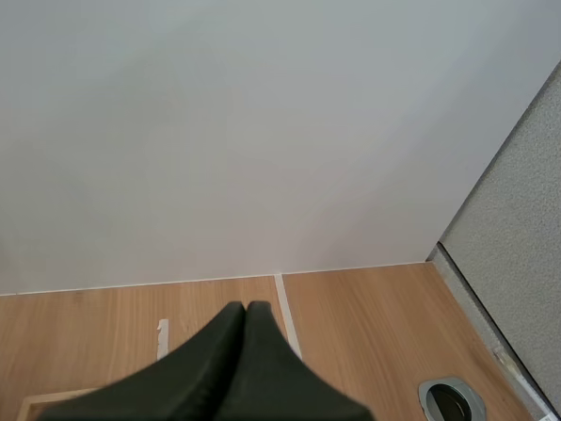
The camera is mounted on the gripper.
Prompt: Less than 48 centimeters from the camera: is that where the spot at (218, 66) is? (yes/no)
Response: yes

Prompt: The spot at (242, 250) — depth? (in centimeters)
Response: approx. 50.4 centimeters

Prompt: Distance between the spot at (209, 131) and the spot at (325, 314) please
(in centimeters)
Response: approx. 30.2 centimeters

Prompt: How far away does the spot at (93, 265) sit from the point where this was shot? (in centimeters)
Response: approx. 47.0 centimeters

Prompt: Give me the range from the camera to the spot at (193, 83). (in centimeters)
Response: approx. 32.4 centimeters

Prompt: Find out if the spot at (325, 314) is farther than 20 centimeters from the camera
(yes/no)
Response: yes

